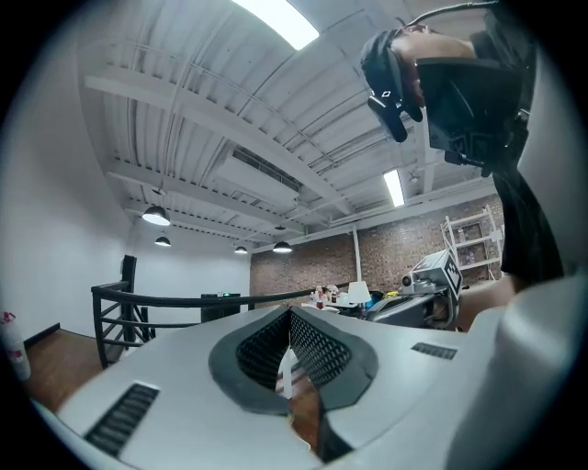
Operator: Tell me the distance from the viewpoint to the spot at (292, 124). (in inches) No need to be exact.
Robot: 61 inches.
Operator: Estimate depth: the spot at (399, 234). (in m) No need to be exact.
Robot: 3.21 metres.
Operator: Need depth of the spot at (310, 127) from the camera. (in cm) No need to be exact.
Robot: 161 centimetres.
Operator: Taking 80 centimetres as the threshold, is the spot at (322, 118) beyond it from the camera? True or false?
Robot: True.
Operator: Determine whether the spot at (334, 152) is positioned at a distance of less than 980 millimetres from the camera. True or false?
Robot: False.
